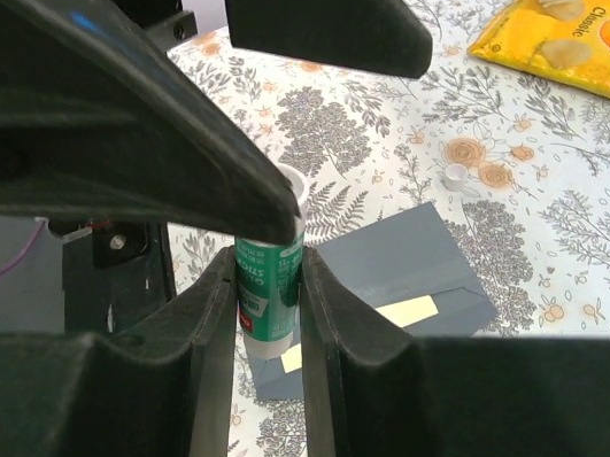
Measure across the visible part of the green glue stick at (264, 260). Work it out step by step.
True span ≈ 1.9 cm
Edges: (235, 257), (301, 264)
Span in the image = √((301 - 235)² + (264 - 257)²) = 66 px
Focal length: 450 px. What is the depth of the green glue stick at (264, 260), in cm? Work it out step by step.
Depth = focal length × true span / span in the image = 450 × 1.9 / 66 = 13.0 cm
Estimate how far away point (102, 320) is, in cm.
47.9
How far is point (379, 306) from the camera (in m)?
0.412
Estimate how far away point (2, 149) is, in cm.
10.0
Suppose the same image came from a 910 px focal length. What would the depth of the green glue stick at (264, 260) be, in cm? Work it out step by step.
Depth = focal length × true span / span in the image = 910 × 1.9 / 66 = 26.2 cm
